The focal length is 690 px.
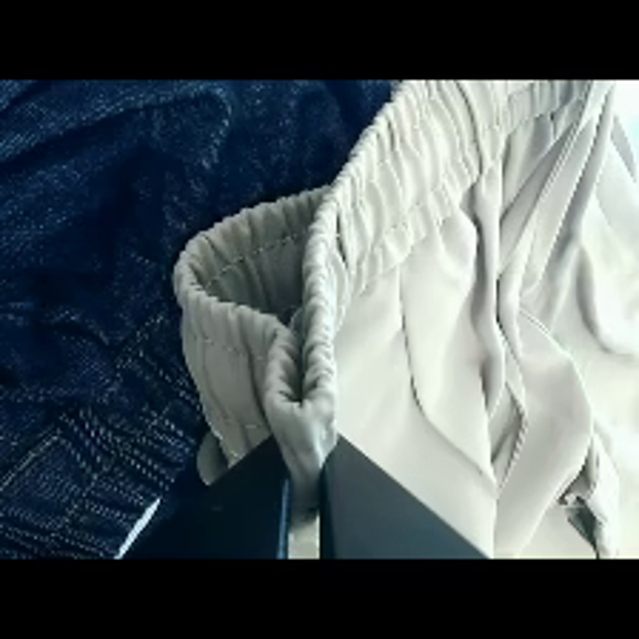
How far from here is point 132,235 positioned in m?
0.190

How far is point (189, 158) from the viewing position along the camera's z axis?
190 mm

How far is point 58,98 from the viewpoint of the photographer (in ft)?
0.569

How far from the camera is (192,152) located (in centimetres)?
19.1

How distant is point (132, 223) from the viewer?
0.621ft

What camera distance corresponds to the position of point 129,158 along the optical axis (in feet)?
0.610

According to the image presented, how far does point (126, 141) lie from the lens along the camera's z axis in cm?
18.4
